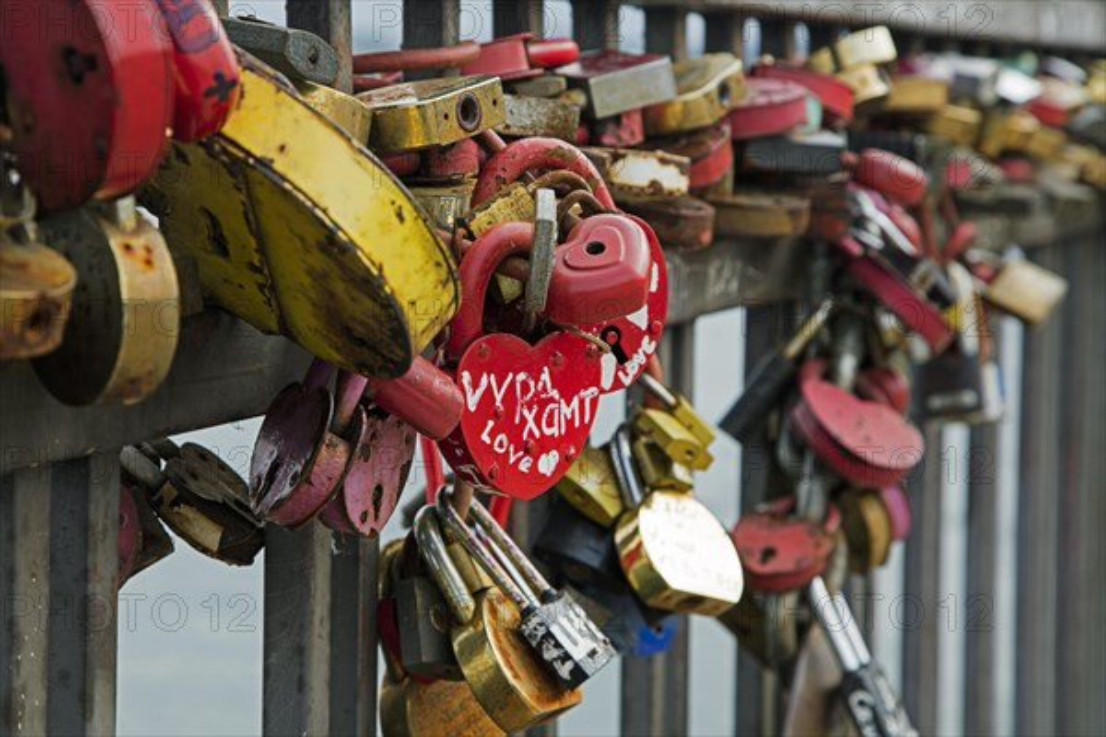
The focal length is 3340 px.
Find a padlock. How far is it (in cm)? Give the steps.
Location: (295, 212)
Opposite edges: (203, 142), (428, 341)
Apparent span = √((428 - 203)² + (341 - 142)²) = 300 px
Actual span ≈ 8.0 cm
Distance = focal length · actual span / apparent span = 3340 · 8.0 / 300 = 89.1 cm
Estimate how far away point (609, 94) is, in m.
1.172
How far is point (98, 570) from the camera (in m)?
0.962
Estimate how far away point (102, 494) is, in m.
0.961
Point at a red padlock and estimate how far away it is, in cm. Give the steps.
Location: (517, 386)
Opposite edges: (494, 231), (531, 496)
Apparent span = √((531 - 494)² + (496 - 231)²) = 268 px
Actual span ≈ 8.1 cm
Distance = focal length · actual span / apparent span = 3340 · 8.1 / 268 = 100.9 cm
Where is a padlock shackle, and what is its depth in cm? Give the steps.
Location: (537, 161)
Opposite edges: (483, 168), (598, 170)
Apparent span = √((598 - 483)² + (170 - 168)²) = 115 px
Actual span ≈ 3.5 cm
Distance = focal length · actual span / apparent span = 3340 · 3.5 / 115 = 101.7 cm
